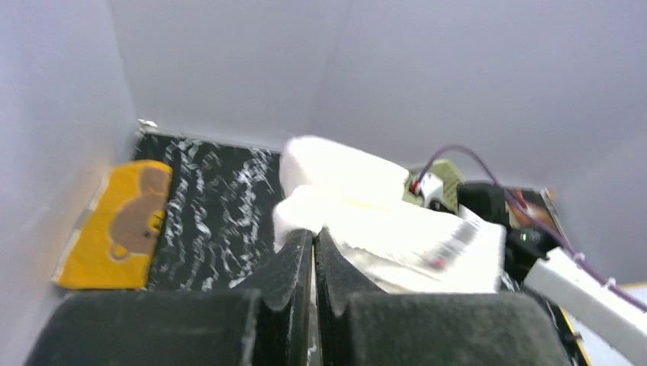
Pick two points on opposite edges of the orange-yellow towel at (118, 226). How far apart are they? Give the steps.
Physical size ≈ 13.0 cm
Edges: (87, 217), (157, 237)
Size in pixels = √((157 − 87)² + (237 − 217)²) = 73 px
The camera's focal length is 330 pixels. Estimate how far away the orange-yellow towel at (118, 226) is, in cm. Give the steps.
Depth = focal length × physical size ÷ size in pixels = 330 × 13.0 ÷ 73 = 58.8 cm
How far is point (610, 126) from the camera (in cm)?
78.8
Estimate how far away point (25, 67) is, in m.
0.39
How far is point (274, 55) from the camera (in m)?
0.65
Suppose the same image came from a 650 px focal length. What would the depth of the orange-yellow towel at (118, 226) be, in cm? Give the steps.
Depth = focal length × physical size ÷ size in pixels = 650 × 13.0 ÷ 73 = 115.8 cm
